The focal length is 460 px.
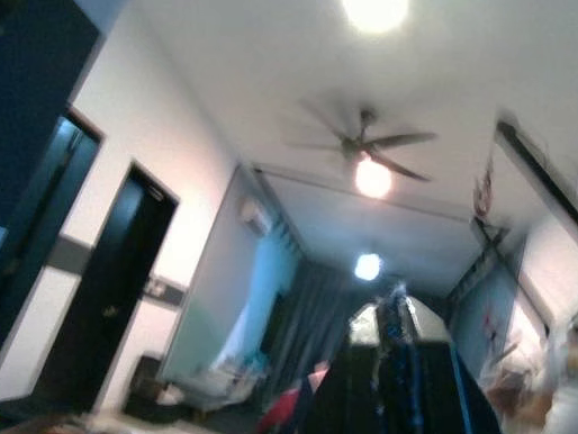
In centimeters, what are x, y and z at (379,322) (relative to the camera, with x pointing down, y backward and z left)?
(2.1, -9.0, -1.8)

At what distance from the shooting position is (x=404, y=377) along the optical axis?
73mm

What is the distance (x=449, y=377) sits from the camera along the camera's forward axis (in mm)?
72

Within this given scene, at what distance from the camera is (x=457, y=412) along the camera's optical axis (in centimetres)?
6.7

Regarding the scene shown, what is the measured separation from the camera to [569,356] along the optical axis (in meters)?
1.040

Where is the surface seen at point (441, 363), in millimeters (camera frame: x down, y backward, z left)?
(25, -74, -26)

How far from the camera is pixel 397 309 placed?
9.1 centimetres

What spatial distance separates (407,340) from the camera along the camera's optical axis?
3.16 inches

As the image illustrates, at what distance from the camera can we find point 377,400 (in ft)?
0.234

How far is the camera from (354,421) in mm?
70

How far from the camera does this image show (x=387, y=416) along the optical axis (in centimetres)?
6.9
